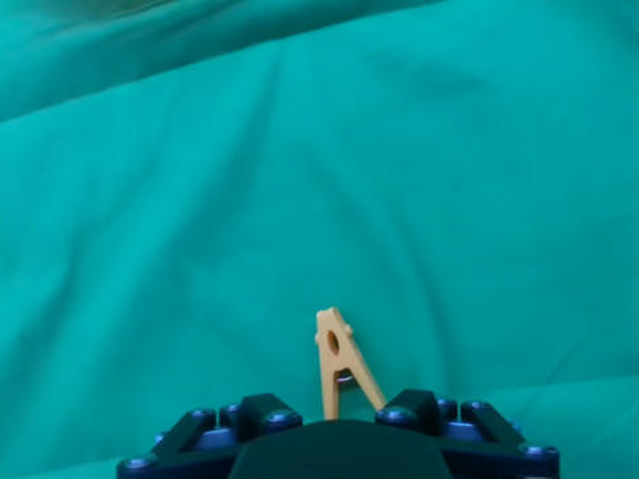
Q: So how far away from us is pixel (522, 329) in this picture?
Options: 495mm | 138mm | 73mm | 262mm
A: 262mm
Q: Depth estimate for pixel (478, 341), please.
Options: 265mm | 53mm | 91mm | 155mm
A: 265mm
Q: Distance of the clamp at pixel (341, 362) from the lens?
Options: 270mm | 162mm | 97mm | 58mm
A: 270mm
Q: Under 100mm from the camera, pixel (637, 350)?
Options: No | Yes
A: No
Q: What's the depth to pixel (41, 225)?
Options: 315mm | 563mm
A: 315mm
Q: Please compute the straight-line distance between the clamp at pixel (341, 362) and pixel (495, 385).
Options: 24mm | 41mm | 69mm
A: 69mm
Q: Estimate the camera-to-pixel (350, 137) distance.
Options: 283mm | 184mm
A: 283mm
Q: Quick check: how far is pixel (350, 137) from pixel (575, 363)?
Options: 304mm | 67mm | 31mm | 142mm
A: 142mm
